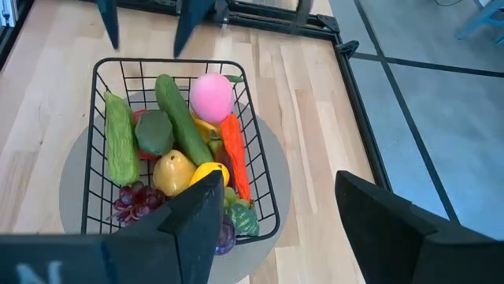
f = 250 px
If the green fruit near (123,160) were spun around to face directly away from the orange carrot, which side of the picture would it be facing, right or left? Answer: left
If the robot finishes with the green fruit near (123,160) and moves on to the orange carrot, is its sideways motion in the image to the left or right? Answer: right
